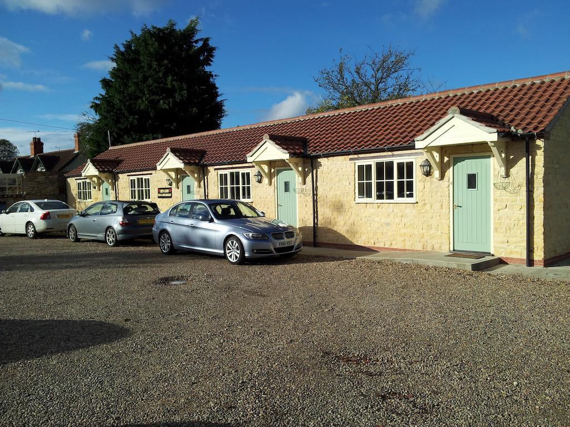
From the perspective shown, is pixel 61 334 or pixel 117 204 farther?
pixel 117 204

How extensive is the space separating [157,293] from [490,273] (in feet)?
20.5

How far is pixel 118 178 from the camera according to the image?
905 inches

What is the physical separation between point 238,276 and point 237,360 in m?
4.79

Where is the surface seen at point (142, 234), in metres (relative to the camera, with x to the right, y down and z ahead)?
(-4.35, 0.64, 15.16)

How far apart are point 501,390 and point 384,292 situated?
3924mm

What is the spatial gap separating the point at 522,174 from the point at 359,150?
4200 mm

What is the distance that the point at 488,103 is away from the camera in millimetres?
12141

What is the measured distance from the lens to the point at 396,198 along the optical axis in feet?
41.5

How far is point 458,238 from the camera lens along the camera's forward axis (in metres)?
11.5

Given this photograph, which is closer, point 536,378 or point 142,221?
point 536,378

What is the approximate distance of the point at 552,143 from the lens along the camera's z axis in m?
10.4

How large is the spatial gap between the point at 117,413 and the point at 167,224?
9.48 metres

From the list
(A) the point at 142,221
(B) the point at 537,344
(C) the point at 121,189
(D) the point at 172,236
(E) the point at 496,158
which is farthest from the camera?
(C) the point at 121,189

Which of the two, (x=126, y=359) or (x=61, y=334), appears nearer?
(x=126, y=359)

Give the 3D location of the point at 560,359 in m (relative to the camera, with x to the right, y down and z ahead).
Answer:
(2.70, 1.43, 4.87)

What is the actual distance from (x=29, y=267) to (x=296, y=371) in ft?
28.6

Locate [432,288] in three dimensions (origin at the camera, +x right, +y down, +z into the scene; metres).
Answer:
(2.48, 1.27, 8.33)

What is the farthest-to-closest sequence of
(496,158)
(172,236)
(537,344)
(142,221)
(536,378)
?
(142,221)
(172,236)
(496,158)
(537,344)
(536,378)

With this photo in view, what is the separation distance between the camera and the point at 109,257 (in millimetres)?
12555

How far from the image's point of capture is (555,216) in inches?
420

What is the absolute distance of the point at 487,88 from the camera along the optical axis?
13.1 metres

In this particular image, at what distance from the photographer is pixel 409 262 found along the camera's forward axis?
10.9 m
